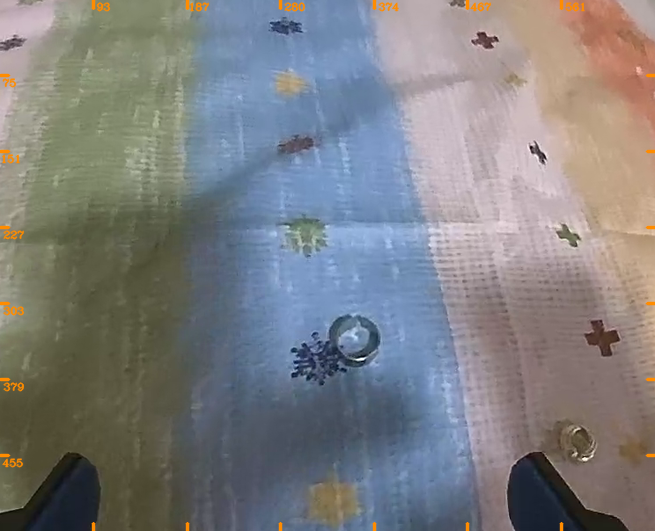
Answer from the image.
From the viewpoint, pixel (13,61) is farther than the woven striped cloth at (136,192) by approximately 4.1 cm.
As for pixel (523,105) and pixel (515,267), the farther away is pixel (523,105).
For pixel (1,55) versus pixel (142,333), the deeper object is pixel (1,55).
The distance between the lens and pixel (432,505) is 19.5 cm.
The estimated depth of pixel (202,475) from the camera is 18.9 cm.
